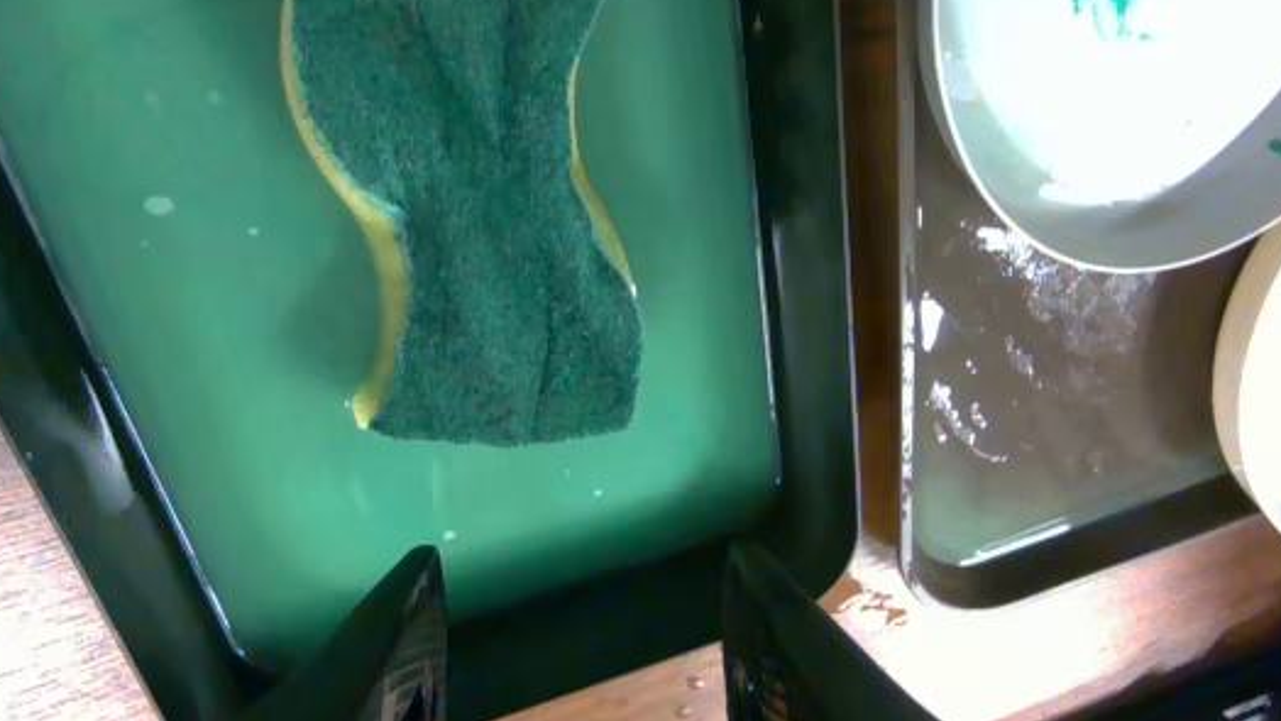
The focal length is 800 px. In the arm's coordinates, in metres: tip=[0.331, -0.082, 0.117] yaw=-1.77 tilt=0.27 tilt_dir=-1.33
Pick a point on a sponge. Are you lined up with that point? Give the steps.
Sponge: pixel (468, 184)
Going straight down, the gripper lands at: (484, 310)
Offset right in the image ≈ -0.003 m
Offset up in the image ≈ 0.029 m
Image right, in the arm's axes = (cos(yaw), sin(yaw)) = (cos(-1.77), sin(-1.77)) = (-0.198, -0.980)
Image up, in the arm's axes = (-sin(yaw), cos(yaw)) = (0.980, -0.198)
Move = offset right × image right + offset up × image up = -0.003 × (-0.198, -0.980) + 0.029 × (0.980, -0.198) = (0.029, -0.003) m
Goal = tip + move = (0.331, -0.082) + (0.029, -0.003) = (0.360, -0.085) m
Length of the move = √(0.029² + (-0.003)²) = 0.029 m
Lined up (within 0.02 m)? 0.029 ≥ 0.02, so no
